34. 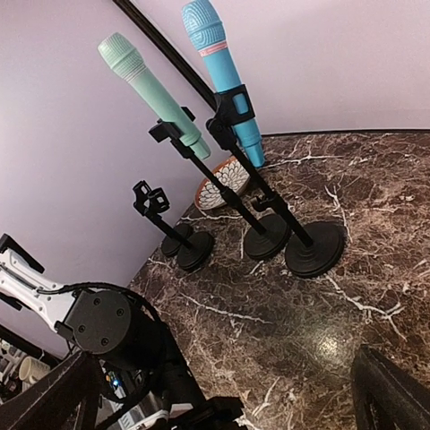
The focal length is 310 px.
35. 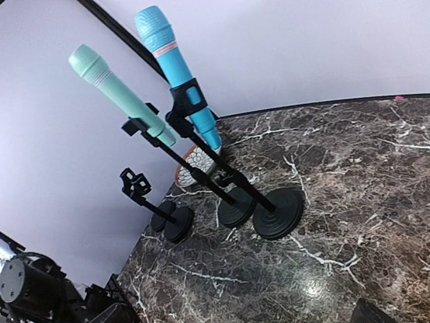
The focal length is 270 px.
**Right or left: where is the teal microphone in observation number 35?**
left

